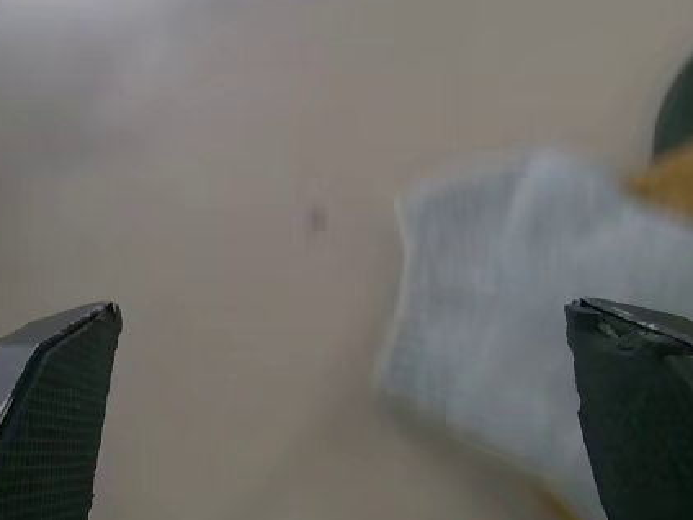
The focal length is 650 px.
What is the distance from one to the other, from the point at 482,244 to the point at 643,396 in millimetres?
118

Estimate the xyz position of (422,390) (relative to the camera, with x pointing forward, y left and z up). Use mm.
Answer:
(182, -21, -36)

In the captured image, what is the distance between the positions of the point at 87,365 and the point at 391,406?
120 mm

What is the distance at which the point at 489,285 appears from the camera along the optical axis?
19.0 cm

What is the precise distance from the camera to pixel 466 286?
19.2cm

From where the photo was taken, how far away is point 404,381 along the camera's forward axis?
18.7 cm

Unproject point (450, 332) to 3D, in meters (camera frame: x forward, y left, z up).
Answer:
(0.185, -0.029, -0.020)

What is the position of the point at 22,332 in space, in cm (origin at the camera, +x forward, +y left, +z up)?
(8.2, 4.3, -1.0)

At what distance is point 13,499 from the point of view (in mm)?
61

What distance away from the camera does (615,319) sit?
93 millimetres

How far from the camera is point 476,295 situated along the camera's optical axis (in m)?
0.189

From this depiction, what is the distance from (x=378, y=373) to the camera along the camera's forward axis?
0.197m

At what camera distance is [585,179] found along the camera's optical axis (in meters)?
0.199

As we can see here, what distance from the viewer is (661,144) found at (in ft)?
0.710
